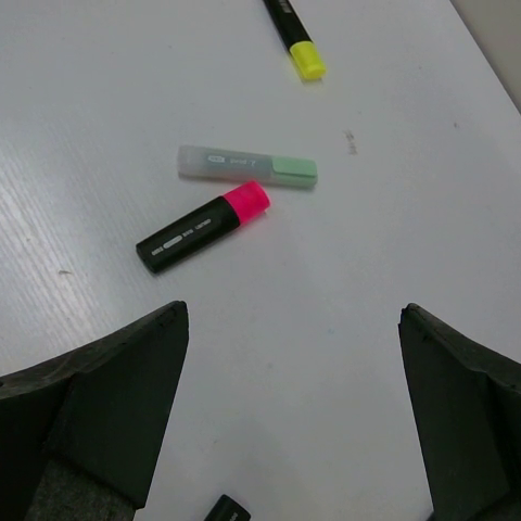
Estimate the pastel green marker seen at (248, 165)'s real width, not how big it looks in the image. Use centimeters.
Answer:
approx. 2.2 cm
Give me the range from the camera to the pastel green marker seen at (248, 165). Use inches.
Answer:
approx. 13.3 in
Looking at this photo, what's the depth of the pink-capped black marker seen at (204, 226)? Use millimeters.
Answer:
approx. 305 mm
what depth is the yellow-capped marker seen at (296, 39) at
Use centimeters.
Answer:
approx. 40.6 cm
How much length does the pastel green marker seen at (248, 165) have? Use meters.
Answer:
approx. 0.116 m
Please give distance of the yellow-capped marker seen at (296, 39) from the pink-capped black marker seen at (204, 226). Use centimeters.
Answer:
approx. 22.1 cm
